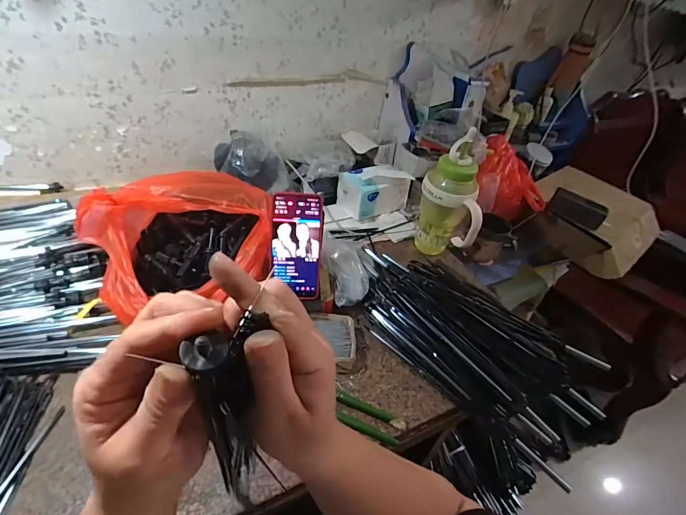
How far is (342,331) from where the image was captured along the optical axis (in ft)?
1.991

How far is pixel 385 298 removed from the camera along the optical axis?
25.82 inches

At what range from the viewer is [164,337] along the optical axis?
164 mm

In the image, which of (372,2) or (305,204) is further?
(372,2)

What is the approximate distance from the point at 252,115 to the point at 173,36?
208 mm

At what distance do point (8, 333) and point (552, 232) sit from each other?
3.911 ft

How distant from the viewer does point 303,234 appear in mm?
576

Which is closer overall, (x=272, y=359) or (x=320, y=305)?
(x=272, y=359)

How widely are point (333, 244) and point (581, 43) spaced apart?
106.1 centimetres

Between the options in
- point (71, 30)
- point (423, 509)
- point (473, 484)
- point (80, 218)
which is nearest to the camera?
point (423, 509)

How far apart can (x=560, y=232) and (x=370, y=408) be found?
2.572 ft

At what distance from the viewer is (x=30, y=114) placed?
0.648 m

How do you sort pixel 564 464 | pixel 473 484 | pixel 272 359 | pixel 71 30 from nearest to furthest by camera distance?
pixel 272 359 < pixel 71 30 < pixel 473 484 < pixel 564 464

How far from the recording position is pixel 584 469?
4.478 ft

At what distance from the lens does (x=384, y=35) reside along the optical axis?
0.832 m

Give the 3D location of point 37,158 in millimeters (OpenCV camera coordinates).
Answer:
(-572, -186, 698)

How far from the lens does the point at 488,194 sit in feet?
2.975

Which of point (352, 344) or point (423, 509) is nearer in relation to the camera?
point (423, 509)

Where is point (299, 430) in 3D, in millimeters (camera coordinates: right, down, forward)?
(-23, 90, 194)

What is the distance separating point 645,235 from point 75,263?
4.452 ft

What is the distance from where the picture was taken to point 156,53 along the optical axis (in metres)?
0.666

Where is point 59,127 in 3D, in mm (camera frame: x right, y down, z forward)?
(-516, -237, 679)

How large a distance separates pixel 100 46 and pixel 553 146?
1.302m
